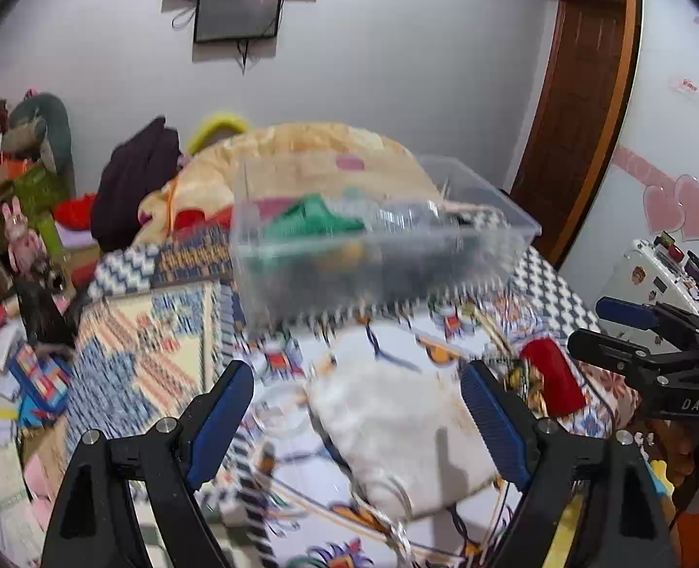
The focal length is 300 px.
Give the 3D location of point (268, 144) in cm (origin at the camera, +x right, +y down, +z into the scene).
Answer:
(-22.1, -37.7, 72.8)

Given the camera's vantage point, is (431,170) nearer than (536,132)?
Yes

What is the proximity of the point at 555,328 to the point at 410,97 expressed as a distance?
168.8cm

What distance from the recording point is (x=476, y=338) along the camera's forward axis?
0.225m

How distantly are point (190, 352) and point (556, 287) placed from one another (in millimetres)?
372

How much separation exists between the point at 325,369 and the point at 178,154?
878mm

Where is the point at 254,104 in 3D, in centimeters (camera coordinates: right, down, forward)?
(-48.4, -90.1, 125.1)

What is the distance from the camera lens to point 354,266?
198mm

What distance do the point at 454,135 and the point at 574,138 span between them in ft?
2.894

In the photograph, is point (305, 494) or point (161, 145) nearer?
point (305, 494)

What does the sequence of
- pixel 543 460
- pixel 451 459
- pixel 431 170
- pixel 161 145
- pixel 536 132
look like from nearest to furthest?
pixel 543 460
pixel 451 459
pixel 431 170
pixel 161 145
pixel 536 132

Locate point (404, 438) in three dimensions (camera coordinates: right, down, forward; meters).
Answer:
(0.028, 0.079, 0.137)

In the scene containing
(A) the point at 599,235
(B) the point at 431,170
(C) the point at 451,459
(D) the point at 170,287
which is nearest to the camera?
(C) the point at 451,459

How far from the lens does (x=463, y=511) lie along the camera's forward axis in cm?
12.6

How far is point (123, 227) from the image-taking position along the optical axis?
59.6cm

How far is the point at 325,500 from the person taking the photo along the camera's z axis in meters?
0.131

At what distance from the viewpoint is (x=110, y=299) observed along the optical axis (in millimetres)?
215

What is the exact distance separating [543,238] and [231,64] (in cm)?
229.2

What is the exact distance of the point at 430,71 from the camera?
54.33 inches

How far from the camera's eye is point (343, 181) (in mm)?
315

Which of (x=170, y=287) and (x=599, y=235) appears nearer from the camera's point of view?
(x=170, y=287)

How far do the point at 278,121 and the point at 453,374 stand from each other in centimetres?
154.4

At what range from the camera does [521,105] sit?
5.548ft
